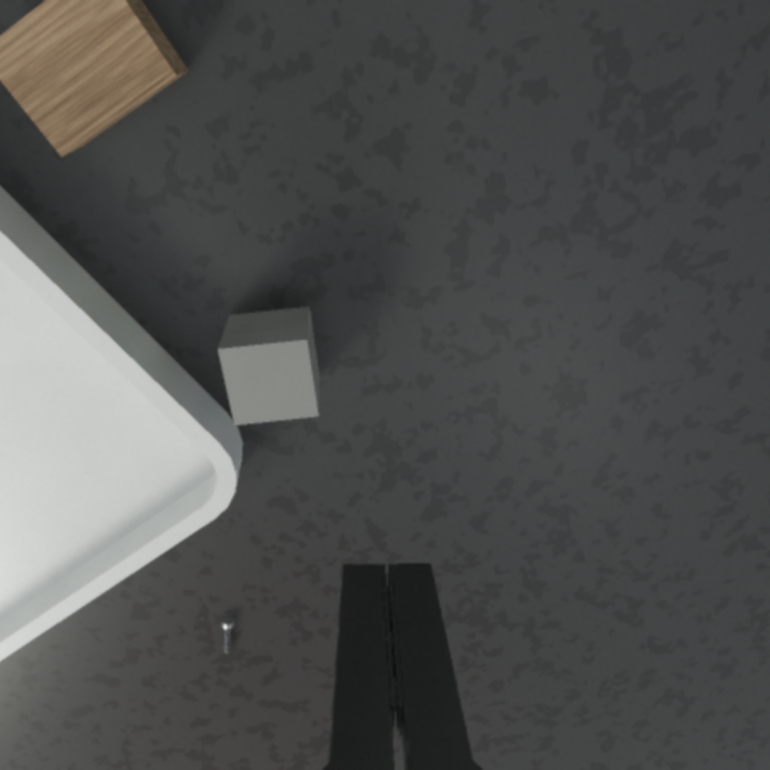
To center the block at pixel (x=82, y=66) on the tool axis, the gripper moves 8.4 cm left and 11.3 cm up.
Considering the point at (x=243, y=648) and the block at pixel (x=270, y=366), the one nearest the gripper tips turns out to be the block at pixel (x=270, y=366).
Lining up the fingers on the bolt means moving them 6.9 cm left and 12.9 cm down.
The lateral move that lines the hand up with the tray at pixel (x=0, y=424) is 14.6 cm left.
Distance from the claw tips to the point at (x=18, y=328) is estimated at 17.1 cm.
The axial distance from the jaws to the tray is 10.8 cm.
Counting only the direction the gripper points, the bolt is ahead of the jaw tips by 11.0 cm.
